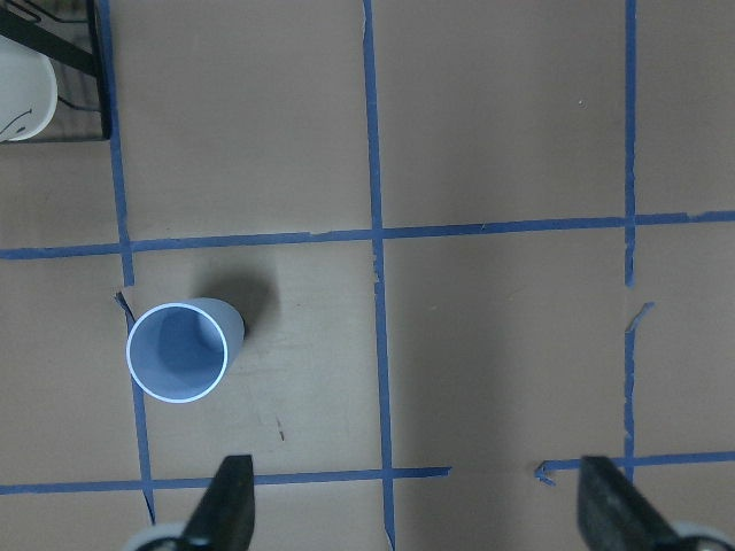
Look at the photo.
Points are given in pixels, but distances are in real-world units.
Calculate the distance from the point at [376, 373] to the point at [222, 395]. Round it.
about 15 centimetres

Depth of the point at [222, 395] from the viewer? Round it.
about 53 centimetres

The point at [296, 335] is how far from the camera? Round it.
about 52 centimetres

Estimate how far from the lens the point at [695, 48] is. Round it.
about 49 centimetres

i need the depth for the point at [519, 352]
Round it.
about 52 centimetres

